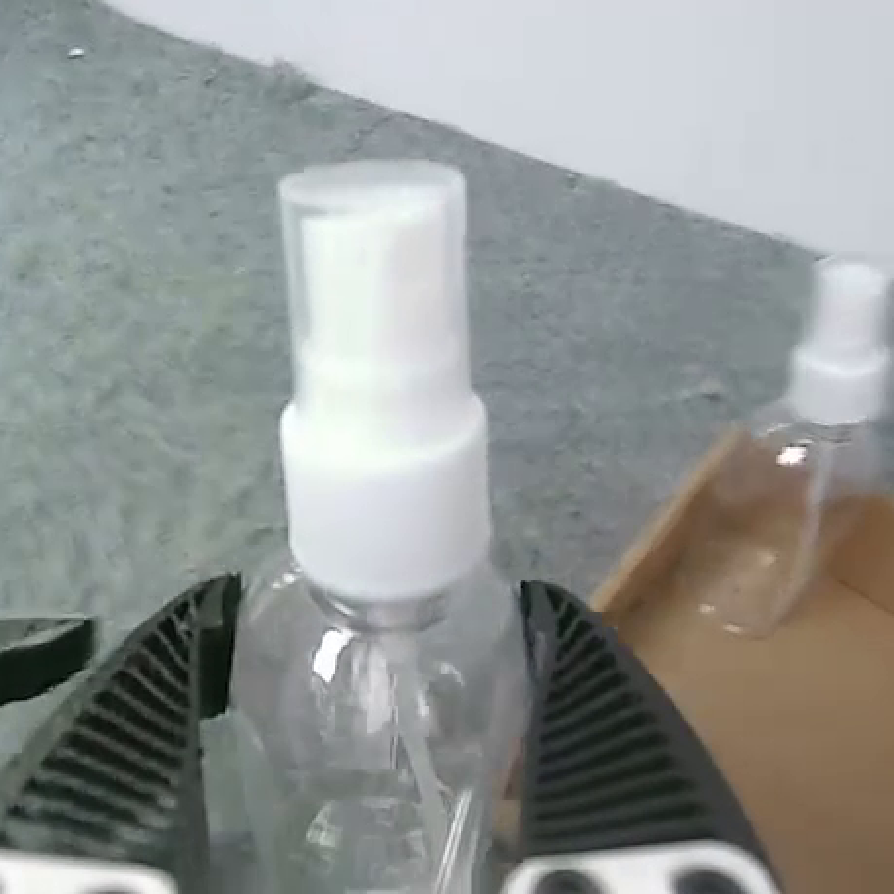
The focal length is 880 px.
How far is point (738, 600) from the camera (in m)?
0.366
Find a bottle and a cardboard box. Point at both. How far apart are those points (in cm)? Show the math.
Bottle: pixel (793, 483), depth ≈ 32.1 cm
Cardboard box: pixel (861, 728), depth ≈ 34.2 cm
Offset across the image ≈ 10.2 cm
Depth offset = 34.2 − 32.1 = 2.1 cm
Total distance = √(offset across the image² + depth offset²) = √(10.2² + 2.1²) = 10.4 cm
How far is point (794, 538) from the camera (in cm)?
33.6
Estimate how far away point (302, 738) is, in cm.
11.6
